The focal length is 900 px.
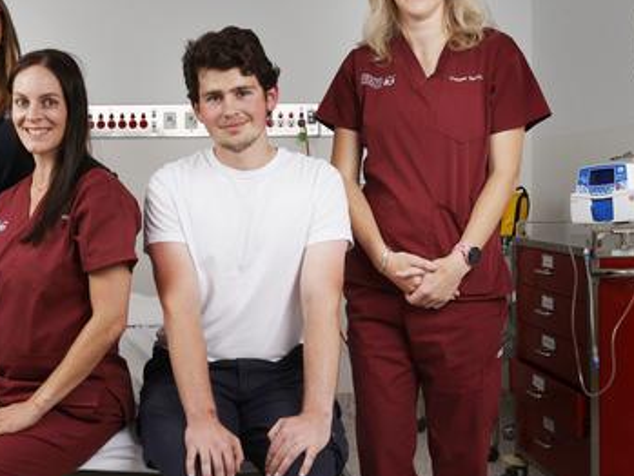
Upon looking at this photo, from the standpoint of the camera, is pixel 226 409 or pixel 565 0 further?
pixel 565 0

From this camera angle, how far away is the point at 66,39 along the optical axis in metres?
3.77

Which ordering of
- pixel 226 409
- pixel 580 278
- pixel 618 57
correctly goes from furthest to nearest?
pixel 618 57, pixel 580 278, pixel 226 409

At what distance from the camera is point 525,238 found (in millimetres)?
2783

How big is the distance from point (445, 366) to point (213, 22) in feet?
8.29

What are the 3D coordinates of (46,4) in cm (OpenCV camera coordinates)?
(-116, -100, 374)

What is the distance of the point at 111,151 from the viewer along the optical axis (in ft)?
12.5

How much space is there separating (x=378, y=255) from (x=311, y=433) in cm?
42

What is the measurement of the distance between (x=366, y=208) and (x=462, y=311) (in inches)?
10.7

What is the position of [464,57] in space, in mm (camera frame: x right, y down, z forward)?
(287, -357, 1812)

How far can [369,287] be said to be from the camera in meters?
1.81

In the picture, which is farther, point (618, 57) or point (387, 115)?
point (618, 57)

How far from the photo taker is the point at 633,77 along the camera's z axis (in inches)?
127

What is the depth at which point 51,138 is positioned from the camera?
62.5 inches

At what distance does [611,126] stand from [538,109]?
1.65m

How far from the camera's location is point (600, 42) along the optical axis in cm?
346

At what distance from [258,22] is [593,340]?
85.3 inches

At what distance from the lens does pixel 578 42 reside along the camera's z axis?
3632 millimetres

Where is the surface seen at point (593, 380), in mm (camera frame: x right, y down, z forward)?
(692, 360, 2375)

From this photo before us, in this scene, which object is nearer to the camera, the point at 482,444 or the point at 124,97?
the point at 482,444

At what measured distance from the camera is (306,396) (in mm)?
1534

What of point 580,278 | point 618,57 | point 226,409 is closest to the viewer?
point 226,409

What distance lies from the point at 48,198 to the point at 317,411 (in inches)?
23.3
